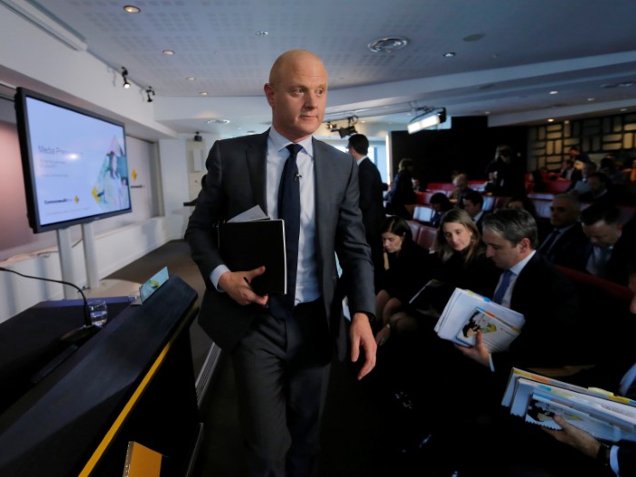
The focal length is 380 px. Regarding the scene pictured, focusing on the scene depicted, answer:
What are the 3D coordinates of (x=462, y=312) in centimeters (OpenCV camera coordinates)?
(58, 30, 152)

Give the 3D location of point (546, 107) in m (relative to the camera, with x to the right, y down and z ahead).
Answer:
(6.13, -3.53, 10.10)

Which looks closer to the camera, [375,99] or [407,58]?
[407,58]

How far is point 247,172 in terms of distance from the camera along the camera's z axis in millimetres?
1036

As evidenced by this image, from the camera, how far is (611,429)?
103 centimetres

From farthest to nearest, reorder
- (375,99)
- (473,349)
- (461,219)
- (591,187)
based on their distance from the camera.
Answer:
(375,99), (591,187), (461,219), (473,349)

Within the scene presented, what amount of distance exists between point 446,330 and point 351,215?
74 cm

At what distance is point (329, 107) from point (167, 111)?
9.87 feet

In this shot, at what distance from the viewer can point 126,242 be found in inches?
257

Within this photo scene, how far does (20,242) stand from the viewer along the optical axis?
164 inches

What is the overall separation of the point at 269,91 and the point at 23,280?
12.7 feet

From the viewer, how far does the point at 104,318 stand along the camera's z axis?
1306 millimetres

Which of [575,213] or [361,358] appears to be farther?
[575,213]

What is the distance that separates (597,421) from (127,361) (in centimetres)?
127

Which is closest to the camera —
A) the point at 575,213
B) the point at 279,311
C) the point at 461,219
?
the point at 279,311

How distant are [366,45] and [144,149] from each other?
5886 mm

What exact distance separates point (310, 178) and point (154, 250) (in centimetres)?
738

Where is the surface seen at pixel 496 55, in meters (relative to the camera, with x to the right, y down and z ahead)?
(2.49, -2.55, 5.25)

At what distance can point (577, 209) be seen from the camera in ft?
9.36

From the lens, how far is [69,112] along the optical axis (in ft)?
8.78

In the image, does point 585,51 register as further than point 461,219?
Yes

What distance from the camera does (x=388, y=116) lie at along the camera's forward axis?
10806 millimetres

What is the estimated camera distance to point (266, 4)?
11.2 ft
